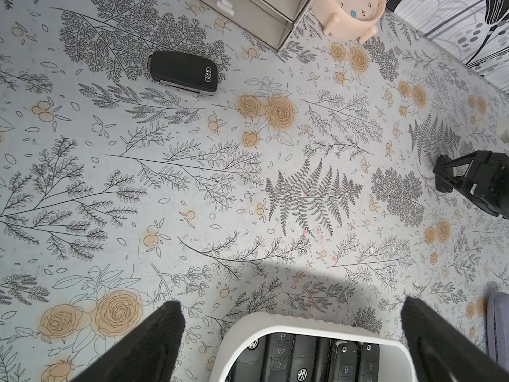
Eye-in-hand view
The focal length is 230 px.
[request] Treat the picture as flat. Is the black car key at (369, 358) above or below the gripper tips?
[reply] below
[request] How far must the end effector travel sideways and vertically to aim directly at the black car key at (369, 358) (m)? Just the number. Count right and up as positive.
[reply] 0.104, -0.237
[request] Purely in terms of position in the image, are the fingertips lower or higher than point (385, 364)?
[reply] higher
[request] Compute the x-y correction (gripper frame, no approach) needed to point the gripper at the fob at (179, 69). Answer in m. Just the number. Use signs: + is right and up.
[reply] -0.113, 0.076
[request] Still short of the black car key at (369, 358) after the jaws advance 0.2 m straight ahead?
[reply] no
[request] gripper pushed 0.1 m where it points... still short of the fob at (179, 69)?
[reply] yes
